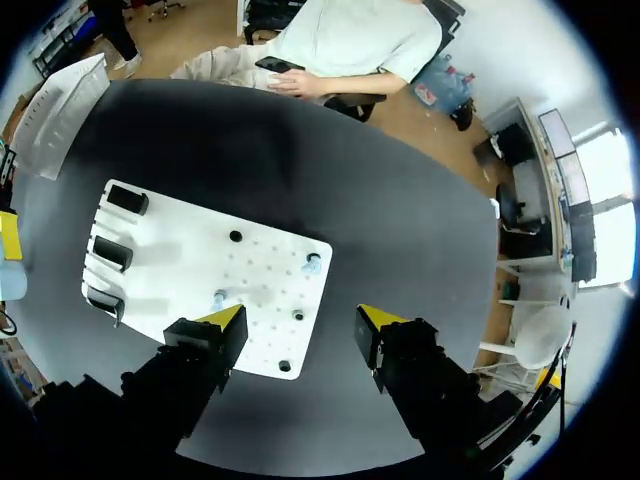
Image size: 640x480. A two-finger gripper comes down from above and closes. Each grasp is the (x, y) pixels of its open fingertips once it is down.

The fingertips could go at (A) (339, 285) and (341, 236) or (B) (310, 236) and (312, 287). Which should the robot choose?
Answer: B

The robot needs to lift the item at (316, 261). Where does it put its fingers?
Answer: [[312, 243], [313, 280]]

